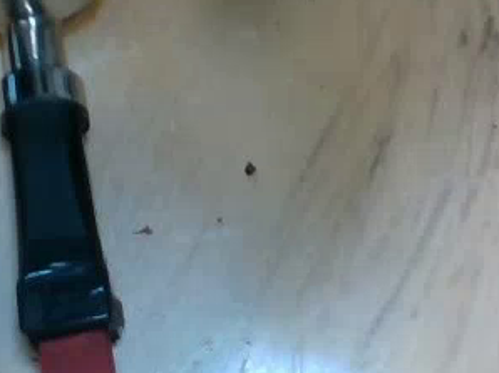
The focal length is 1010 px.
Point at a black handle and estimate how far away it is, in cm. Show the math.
Location: (64, 288)
Endpoints: (18, 222), (93, 214)
Size in pixels = sqrt((93 - 18)**2 + (222 - 214)**2) = 75 px
True size ~ 2.1 cm
Distance from the camera = focal length * true size / size in pixels = 1010 * 2.1 / 75 = 28.3 cm
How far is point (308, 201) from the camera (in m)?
0.32
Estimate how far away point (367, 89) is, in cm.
33.3
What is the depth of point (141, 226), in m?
0.31
